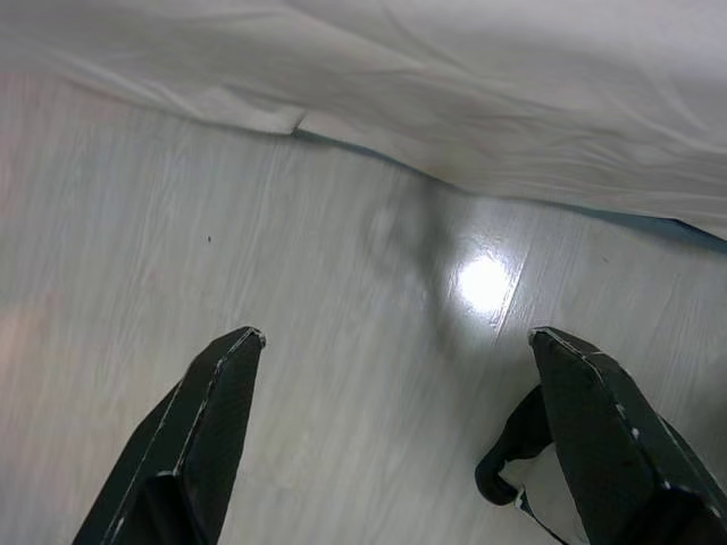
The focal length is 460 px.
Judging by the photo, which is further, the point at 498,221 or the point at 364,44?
the point at 498,221

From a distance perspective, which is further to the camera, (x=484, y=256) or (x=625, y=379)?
(x=484, y=256)

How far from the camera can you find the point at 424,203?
2.093 ft

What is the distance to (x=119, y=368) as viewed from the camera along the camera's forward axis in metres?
0.74

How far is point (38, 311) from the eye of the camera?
773mm

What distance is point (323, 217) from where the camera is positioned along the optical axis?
664 mm

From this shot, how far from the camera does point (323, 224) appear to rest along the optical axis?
664mm

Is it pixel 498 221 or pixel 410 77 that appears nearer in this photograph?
pixel 410 77

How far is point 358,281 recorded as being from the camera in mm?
665

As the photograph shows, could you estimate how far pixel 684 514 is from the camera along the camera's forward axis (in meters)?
0.07

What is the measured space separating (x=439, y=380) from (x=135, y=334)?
48.1cm

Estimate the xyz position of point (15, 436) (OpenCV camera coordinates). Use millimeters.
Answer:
(-607, 286, 787)

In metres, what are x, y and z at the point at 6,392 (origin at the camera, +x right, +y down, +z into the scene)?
(-0.624, 0.211, 0.789)

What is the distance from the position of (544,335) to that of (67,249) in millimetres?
847

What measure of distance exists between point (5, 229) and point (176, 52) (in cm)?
69.3

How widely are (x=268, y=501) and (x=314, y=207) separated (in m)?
0.45

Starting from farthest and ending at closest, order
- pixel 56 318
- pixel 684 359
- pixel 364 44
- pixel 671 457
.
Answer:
pixel 56 318 → pixel 684 359 → pixel 364 44 → pixel 671 457

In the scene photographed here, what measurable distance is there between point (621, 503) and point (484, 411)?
1.986ft

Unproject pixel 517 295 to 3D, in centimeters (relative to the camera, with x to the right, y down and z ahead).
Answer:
(20.5, 3.4, 62.7)

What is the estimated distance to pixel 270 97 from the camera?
13.64 inches

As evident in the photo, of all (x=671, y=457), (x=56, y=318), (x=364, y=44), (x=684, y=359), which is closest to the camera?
(x=671, y=457)

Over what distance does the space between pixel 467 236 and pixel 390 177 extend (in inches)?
5.32

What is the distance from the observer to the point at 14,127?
0.78m
